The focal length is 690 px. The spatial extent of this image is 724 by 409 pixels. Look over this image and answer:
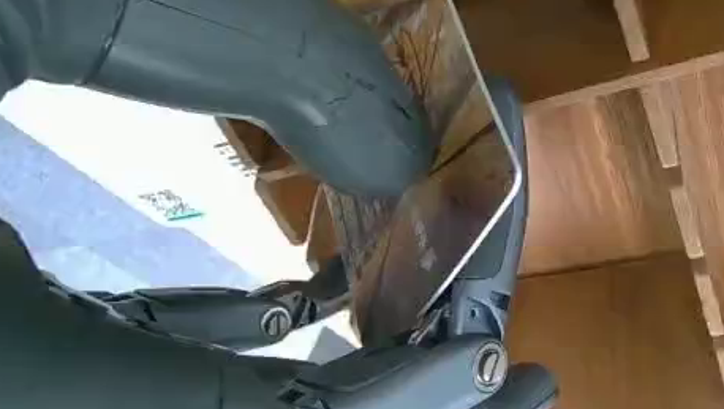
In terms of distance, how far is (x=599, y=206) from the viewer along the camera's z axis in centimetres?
22.3

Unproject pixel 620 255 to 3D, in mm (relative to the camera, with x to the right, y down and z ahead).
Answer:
(92, 18, 234)

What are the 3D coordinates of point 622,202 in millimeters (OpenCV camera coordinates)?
(87, -1, 219)

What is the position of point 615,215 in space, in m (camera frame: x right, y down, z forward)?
(0.086, 0.004, 0.224)

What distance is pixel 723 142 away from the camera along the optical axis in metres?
0.196

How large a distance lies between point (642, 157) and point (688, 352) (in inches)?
2.53

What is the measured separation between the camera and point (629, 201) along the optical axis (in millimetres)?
218

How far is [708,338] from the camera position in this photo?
0.677 ft

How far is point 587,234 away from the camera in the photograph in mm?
232

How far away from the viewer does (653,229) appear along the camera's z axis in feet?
0.731

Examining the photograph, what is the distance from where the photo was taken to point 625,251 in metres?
0.232

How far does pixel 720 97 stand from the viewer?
18.7cm

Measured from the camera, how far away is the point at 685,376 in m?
0.203
